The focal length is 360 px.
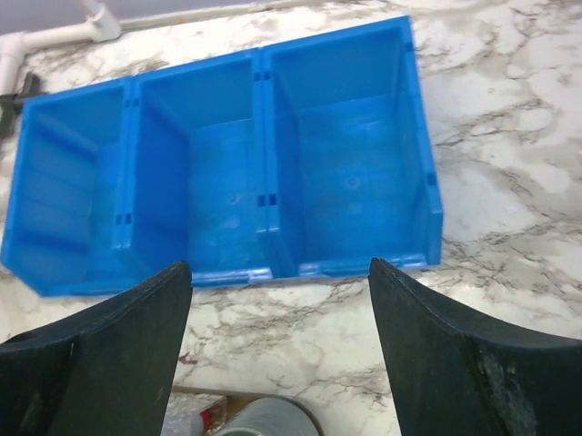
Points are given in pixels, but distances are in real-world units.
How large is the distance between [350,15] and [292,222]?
0.327 metres

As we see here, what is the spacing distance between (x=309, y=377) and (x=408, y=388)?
12.50 inches

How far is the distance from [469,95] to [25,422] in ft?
1.601

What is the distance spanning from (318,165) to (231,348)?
243 mm

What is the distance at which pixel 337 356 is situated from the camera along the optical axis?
1.274ft

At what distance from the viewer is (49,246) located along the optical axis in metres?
0.432

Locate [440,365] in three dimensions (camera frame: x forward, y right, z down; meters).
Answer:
(0.077, 0.032, 0.031)

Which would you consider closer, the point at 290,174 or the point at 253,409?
the point at 253,409

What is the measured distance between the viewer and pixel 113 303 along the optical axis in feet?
0.322

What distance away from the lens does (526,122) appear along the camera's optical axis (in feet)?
1.333

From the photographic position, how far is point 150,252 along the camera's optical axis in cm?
37.8

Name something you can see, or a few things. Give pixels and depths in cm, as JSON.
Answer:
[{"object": "grey cup", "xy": [264, 420], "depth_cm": 30.2}]

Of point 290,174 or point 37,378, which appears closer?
point 37,378

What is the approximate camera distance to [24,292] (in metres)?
0.499

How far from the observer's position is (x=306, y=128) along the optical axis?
1.508 feet

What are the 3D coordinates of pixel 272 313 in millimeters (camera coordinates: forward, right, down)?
(416, -25, 109)

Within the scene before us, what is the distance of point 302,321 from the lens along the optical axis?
0.406m

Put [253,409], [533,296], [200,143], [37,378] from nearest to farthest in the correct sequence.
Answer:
[37,378] → [253,409] → [533,296] → [200,143]
